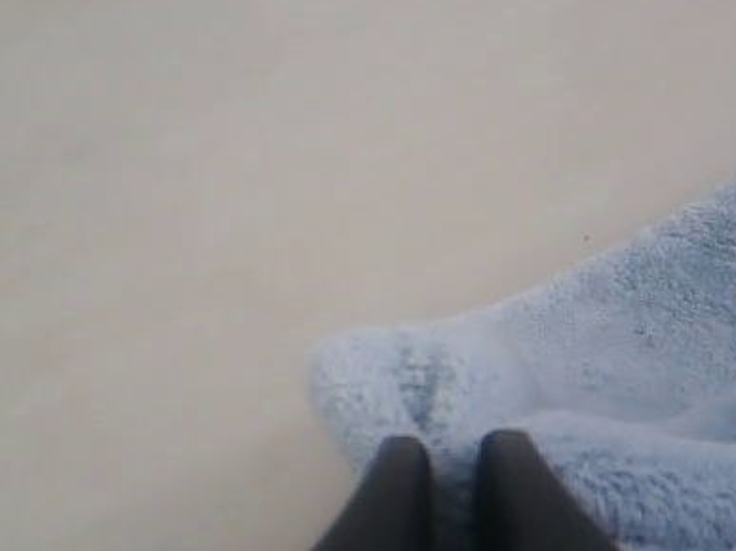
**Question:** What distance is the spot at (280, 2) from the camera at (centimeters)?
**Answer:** 49.7 cm

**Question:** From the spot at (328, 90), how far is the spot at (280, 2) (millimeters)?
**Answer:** 69 mm

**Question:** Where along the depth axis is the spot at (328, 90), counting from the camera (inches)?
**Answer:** 18.0 in

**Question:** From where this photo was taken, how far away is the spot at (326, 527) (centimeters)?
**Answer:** 35.6 cm

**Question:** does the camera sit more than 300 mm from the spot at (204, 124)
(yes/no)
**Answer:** yes

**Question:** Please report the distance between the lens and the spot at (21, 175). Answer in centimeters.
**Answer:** 49.5 cm

